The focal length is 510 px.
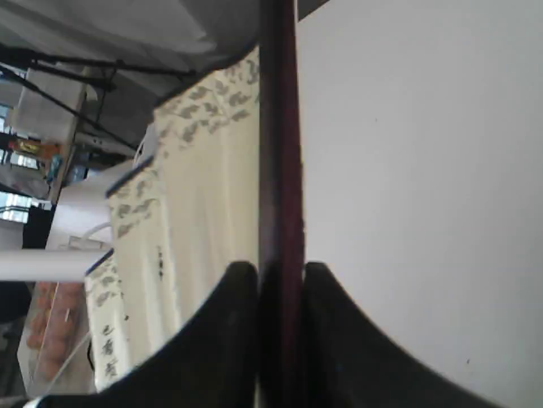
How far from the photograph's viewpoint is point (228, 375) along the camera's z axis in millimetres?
71

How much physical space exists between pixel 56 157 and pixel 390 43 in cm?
229.9

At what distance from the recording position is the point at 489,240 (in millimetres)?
285

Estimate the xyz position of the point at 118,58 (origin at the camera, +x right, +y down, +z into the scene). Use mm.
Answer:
(-723, -689, 2409)

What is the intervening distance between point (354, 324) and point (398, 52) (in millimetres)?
342

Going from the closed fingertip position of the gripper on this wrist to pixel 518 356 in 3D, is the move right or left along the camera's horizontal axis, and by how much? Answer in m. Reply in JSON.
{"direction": "right", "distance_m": 0.121}

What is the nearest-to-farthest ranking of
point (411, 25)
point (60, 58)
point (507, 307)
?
point (507, 307)
point (411, 25)
point (60, 58)

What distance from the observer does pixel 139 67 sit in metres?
2.288

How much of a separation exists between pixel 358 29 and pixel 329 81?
2.09 inches

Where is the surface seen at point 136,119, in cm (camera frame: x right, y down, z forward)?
(-64.0, -39.9, 242.8)

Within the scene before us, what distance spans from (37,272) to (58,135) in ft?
7.105

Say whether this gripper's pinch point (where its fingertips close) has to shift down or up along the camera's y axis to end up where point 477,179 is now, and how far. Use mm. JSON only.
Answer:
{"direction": "up", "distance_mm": 37}

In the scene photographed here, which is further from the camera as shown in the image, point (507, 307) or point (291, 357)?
point (507, 307)

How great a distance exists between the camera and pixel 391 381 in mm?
69

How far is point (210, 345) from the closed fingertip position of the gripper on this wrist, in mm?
44

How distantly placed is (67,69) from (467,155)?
7.168 ft

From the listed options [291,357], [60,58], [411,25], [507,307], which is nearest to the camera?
[291,357]

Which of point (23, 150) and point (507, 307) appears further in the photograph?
point (23, 150)

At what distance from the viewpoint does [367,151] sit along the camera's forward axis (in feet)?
1.307

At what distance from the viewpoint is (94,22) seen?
2088 mm

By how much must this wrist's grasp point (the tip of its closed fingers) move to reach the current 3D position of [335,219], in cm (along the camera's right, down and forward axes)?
(5.0, -1.0, 29.6)

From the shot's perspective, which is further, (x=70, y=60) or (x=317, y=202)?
(x=70, y=60)

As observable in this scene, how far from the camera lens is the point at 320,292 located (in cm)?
9.9

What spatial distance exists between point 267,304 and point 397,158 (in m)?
0.281

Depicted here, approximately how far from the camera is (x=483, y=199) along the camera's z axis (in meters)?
0.294

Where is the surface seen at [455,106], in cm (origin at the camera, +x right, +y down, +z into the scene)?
(11.8, -6.2, 32.6)

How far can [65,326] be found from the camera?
1.222 metres
